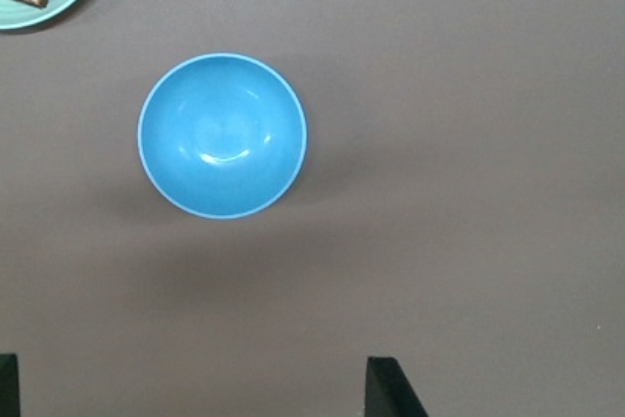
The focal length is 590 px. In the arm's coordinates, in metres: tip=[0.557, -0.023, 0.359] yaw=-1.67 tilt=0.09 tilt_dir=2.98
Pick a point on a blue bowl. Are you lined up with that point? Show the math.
Blue bowl: at (222, 137)
Spot straight below the gripper: (222, 147)
Offset right in the picture ≈ 0.000 m
Offset up in the picture ≈ 0.009 m
Picture right, in the arm's axes = (cos(yaw), sin(yaw)) = (cos(-1.67), sin(-1.67)) = (-0.099, -0.995)
Picture up, in the arm's axes = (-sin(yaw), cos(yaw)) = (0.995, -0.099)
Move = offset right × picture right + offset up × picture up = 0.000 × (-0.099, -0.995) + 0.009 × (0.995, -0.099) = (0.009, -0.001) m
New position = tip + move = (0.557, -0.023) + (0.009, -0.001) = (0.566, -0.024) m
Distance to move = √(0.009² + (-0.001)²) = 0.009 m
Lined up (within 0.02 m)? 0.009 < 0.02, so yes
